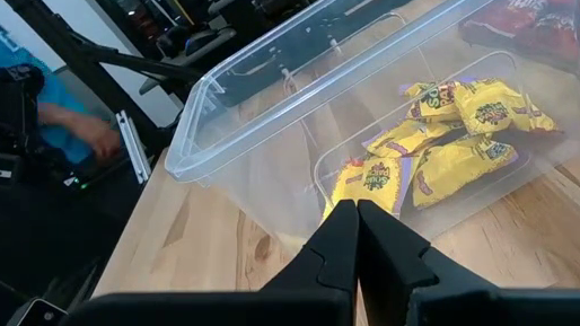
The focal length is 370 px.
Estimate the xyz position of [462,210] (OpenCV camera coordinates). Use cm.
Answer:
(11.9, 3.3, 24.3)

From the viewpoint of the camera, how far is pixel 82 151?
0.868 m

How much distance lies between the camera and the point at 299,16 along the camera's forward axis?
320 millimetres

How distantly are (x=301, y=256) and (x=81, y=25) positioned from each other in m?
3.777

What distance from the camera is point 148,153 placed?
0.785 m

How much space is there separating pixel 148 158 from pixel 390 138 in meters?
0.678

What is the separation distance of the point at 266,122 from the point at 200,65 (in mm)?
1034

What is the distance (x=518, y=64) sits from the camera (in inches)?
7.20

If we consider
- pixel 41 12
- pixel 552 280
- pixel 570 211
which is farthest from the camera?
pixel 41 12

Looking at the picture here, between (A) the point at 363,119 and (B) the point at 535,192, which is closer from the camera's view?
(A) the point at 363,119

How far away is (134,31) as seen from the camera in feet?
11.519

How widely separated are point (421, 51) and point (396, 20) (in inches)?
6.83

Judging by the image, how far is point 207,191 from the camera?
20.30 inches

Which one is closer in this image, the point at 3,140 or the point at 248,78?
the point at 248,78

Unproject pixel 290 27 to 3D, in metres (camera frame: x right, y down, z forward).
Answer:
(0.001, -0.120, 0.322)

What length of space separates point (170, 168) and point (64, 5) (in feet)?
12.063

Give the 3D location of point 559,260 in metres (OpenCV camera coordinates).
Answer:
(0.152, 0.055, 0.193)

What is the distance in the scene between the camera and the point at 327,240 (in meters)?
0.077

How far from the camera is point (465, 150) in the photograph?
0.213 metres

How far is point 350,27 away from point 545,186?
0.676 ft

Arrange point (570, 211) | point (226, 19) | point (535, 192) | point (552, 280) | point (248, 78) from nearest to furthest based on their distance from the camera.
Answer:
1. point (552, 280)
2. point (570, 211)
3. point (535, 192)
4. point (248, 78)
5. point (226, 19)

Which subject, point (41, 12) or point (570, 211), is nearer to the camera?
point (570, 211)

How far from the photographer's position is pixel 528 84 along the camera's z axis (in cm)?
19.1
